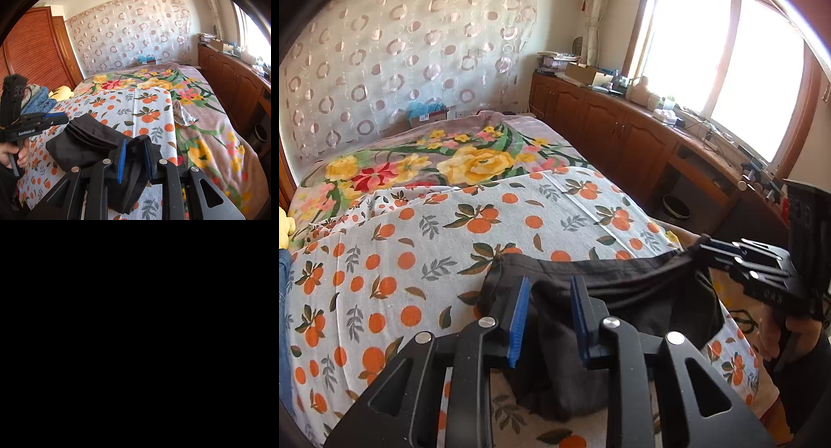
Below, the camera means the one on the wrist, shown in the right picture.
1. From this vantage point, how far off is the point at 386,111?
approximately 108.5 centimetres
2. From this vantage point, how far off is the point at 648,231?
approximately 27.1 centimetres
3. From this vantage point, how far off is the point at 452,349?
approximately 6.3 centimetres
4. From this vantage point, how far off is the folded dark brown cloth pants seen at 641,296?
approximately 16.1 centimetres
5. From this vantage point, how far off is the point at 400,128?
approximately 125.4 centimetres
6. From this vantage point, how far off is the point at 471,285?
approximately 17.7 centimetres
